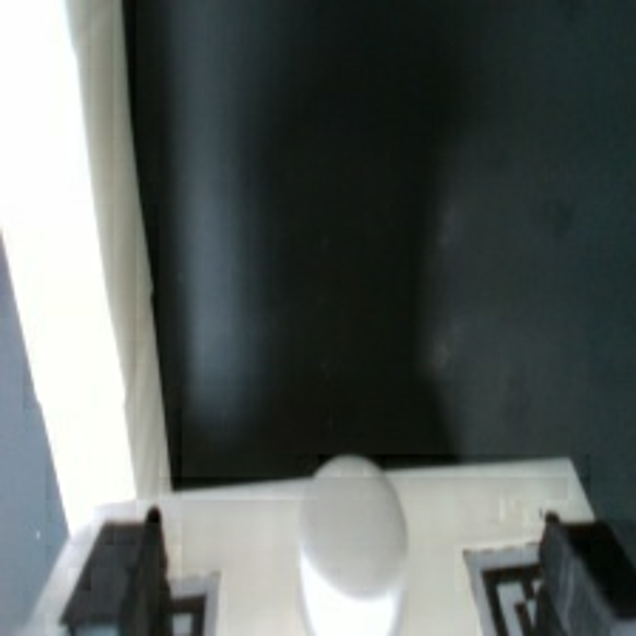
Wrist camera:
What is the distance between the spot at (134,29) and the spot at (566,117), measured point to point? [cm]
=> 12.0cm
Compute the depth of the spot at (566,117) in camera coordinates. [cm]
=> 13.1cm
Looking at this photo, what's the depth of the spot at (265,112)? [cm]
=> 12.4cm
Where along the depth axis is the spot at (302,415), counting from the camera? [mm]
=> 162mm
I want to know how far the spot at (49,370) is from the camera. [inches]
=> 4.3in
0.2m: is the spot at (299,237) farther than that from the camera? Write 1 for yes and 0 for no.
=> 0
